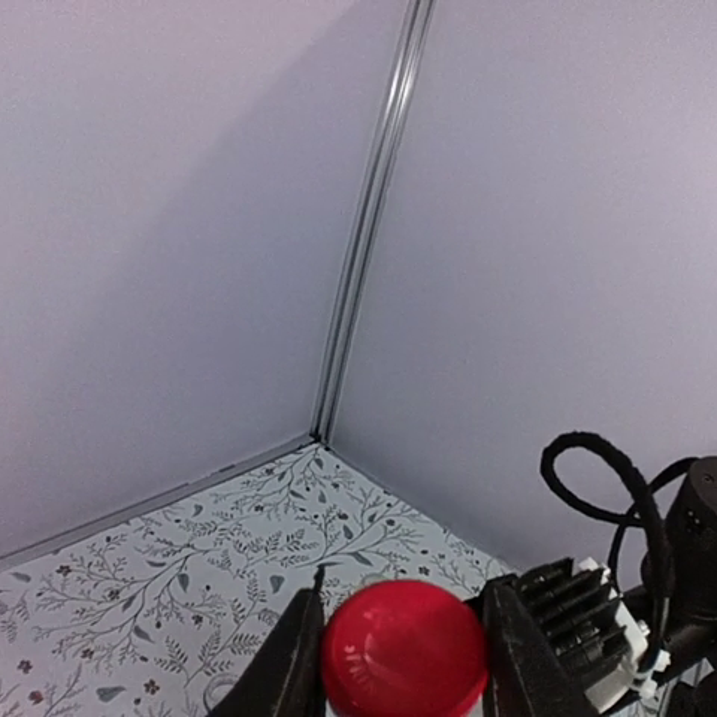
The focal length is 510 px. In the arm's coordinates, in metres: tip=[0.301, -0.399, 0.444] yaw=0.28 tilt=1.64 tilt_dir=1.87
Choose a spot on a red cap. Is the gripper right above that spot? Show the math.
Red cap: pixel (404, 646)
Where the gripper would land: (402, 609)
Offset right in the picture ≈ -0.002 m
Offset up in the picture ≈ -0.013 m
Picture right, in the arm's axes = (cos(yaw), sin(yaw)) = (cos(0.28), sin(0.28)) = (0.961, 0.276)
Picture up, in the arm's axes = (-sin(yaw), cos(yaw)) = (-0.276, 0.961)
Move = offset right × picture right + offset up × picture up = -0.002 × (0.961, 0.276) + (-0.013) × (-0.276, 0.961) = (0.002, -0.013) m
Goal = tip + move = (0.301, -0.399) + (0.002, -0.013) = (0.303, -0.412) m
Distance to move = √(0.002² + (-0.013)²) = 0.013 m
Lined up (within 0.02 m)? 0.013 < 0.02, so yes
